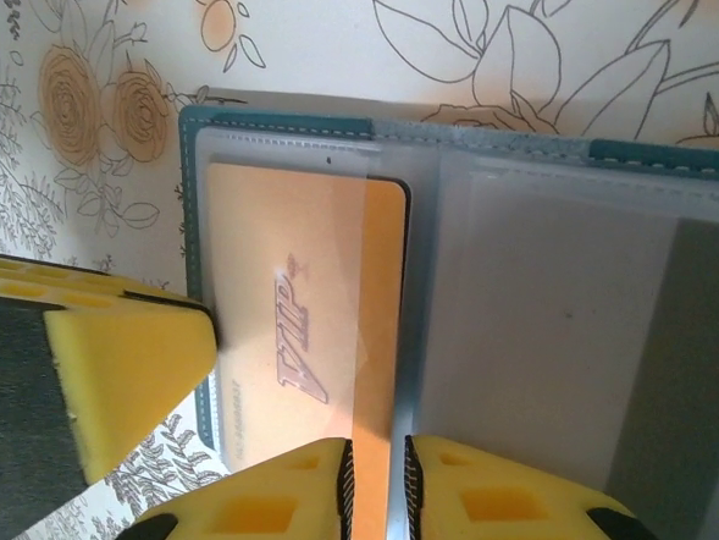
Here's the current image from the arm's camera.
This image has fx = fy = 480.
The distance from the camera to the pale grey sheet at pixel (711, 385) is 6 centimeters.
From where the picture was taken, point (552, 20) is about 8 centimeters away.
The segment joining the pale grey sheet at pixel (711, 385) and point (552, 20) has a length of 6 centimeters.
